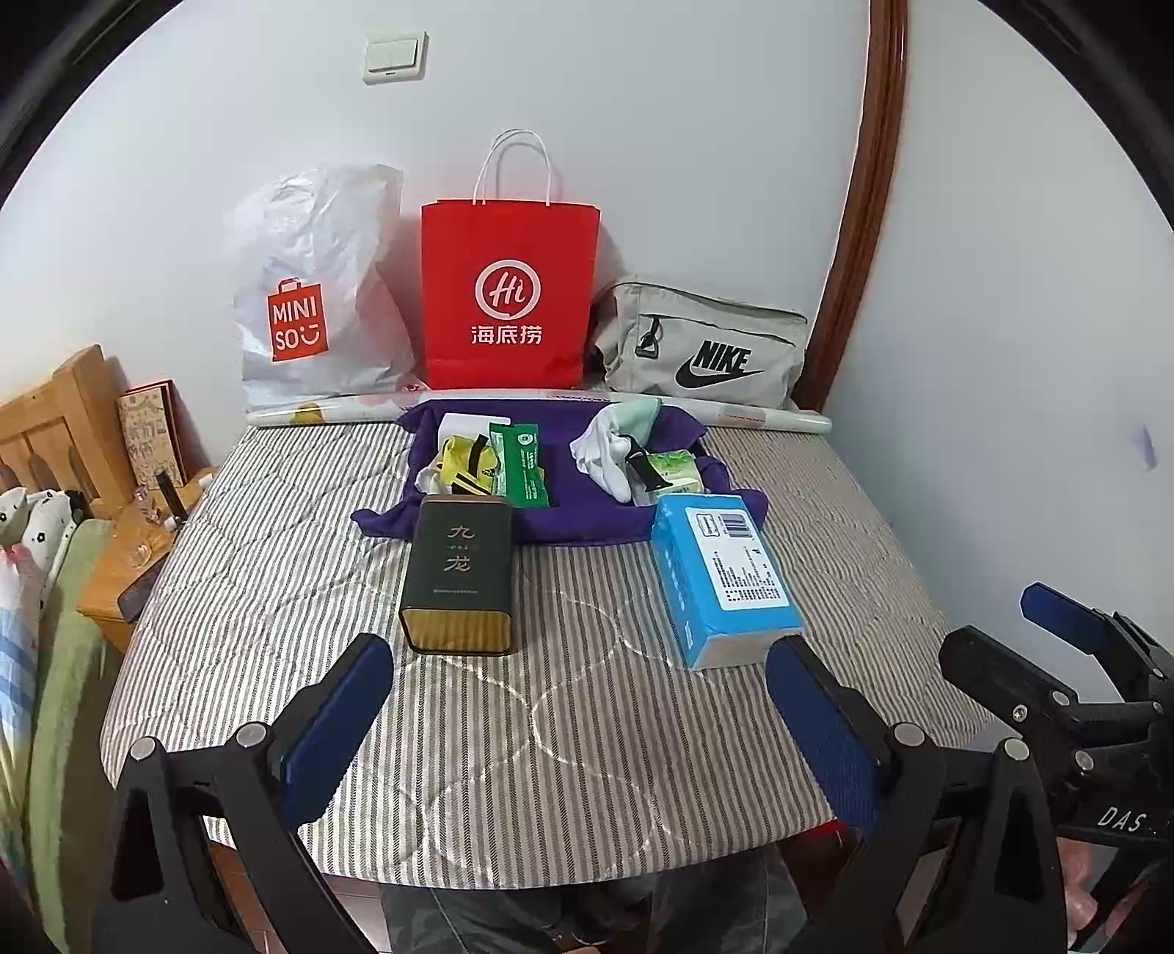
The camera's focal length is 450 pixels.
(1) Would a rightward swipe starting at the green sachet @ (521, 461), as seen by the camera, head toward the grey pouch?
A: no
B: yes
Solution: B
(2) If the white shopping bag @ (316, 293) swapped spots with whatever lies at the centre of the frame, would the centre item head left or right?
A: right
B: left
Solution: B
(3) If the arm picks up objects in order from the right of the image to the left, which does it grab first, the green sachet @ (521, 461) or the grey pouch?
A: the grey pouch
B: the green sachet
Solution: A
